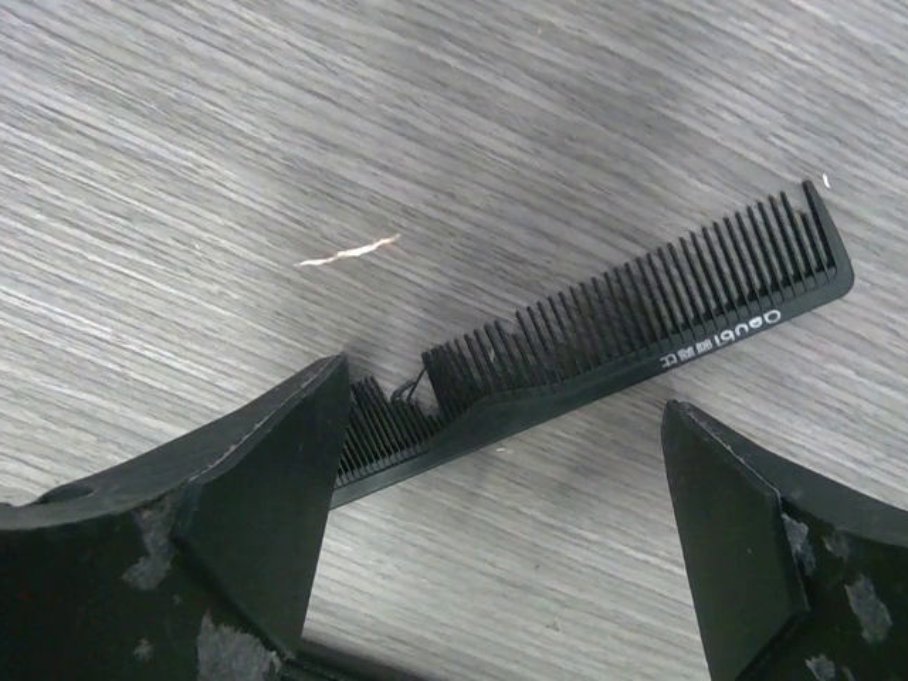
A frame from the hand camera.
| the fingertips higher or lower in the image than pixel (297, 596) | Higher. |
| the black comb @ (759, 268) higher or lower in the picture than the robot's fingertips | Higher. |
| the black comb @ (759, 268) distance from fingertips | 0.069 m. |
